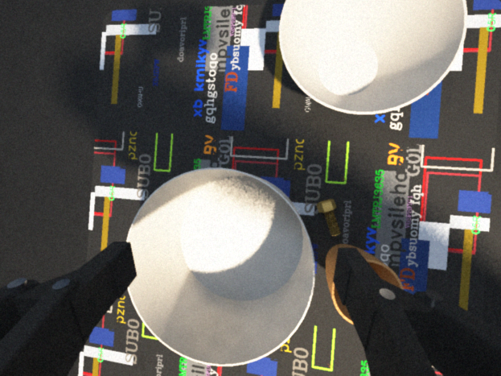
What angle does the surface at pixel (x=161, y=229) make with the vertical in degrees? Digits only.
1
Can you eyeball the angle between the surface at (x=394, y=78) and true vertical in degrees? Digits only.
34
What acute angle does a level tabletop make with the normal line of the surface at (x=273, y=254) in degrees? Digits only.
90
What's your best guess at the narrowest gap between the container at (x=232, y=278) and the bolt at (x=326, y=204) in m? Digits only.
0.020
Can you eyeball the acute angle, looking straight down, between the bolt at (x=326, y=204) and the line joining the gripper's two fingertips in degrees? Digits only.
71
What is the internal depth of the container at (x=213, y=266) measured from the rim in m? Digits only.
0.084
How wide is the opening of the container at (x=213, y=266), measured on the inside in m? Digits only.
0.138
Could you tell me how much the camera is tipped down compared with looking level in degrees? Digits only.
80
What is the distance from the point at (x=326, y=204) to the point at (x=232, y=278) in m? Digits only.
0.127
